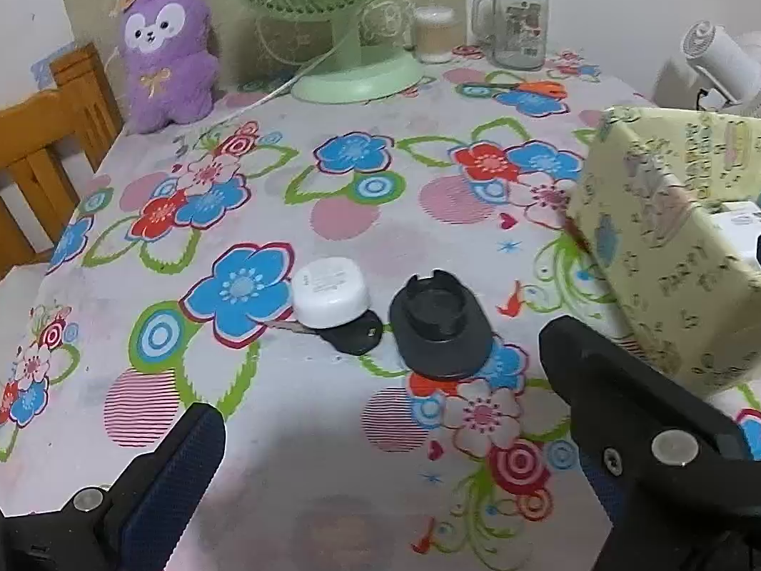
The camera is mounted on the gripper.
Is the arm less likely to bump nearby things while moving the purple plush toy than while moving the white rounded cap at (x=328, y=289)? No.
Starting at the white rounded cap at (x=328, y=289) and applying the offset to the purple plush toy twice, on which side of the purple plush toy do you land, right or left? Left.
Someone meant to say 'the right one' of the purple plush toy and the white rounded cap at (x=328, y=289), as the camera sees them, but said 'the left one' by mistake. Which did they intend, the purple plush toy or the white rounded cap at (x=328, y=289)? The white rounded cap.
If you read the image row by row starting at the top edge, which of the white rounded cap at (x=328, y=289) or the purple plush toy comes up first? The purple plush toy.
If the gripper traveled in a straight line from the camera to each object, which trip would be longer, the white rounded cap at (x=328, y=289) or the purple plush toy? The purple plush toy.
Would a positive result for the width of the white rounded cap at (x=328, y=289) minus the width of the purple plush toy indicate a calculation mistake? Yes.
